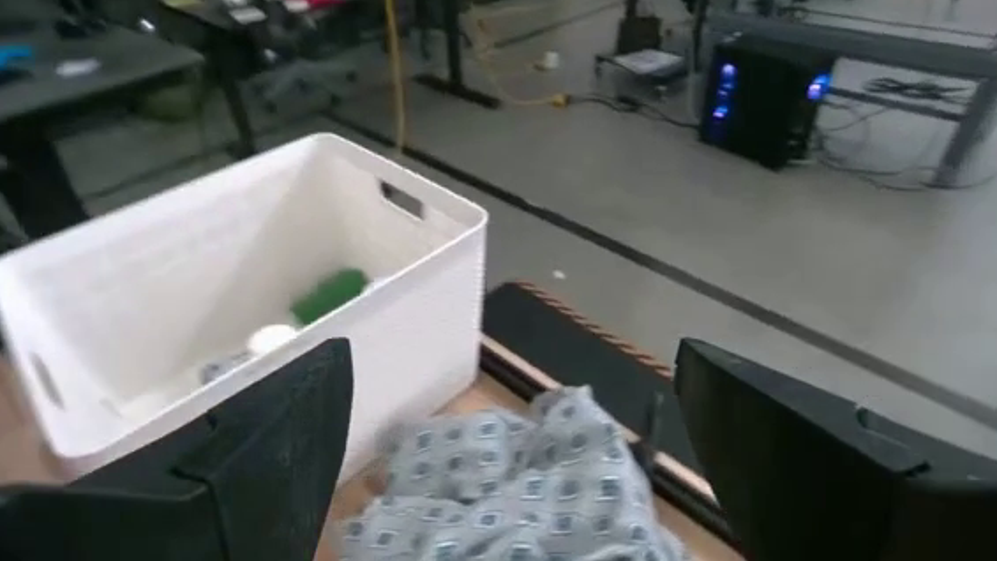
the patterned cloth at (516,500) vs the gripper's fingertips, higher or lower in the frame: Lower.
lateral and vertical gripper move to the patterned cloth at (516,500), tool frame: 25 millimetres to the right, 269 millimetres down.
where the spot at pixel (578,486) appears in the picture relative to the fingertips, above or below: Below.
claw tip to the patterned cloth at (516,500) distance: 367 millimetres.
